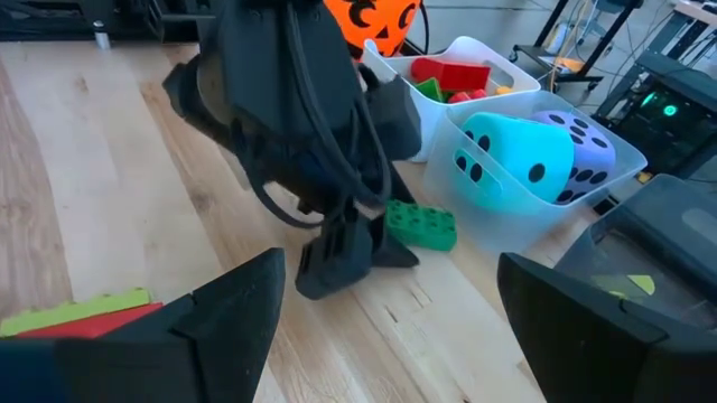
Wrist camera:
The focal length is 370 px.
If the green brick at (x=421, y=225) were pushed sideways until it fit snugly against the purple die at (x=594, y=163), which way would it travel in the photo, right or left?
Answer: right
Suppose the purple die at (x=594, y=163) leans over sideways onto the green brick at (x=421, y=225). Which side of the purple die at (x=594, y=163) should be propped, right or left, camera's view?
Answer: left
